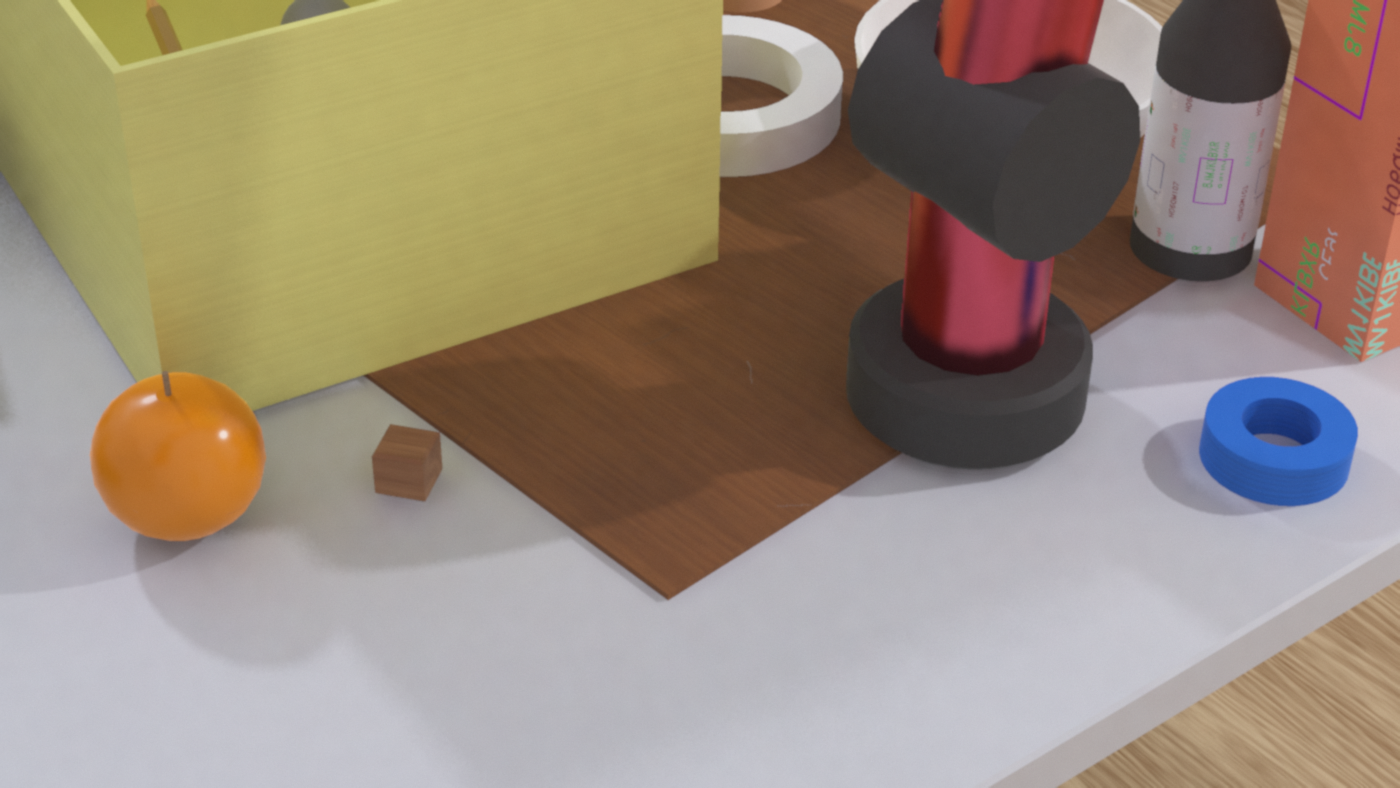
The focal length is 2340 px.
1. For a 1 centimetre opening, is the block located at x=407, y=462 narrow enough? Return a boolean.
false
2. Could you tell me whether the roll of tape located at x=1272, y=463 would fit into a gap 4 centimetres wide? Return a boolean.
false
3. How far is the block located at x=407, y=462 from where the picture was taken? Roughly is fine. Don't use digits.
ninety-two centimetres
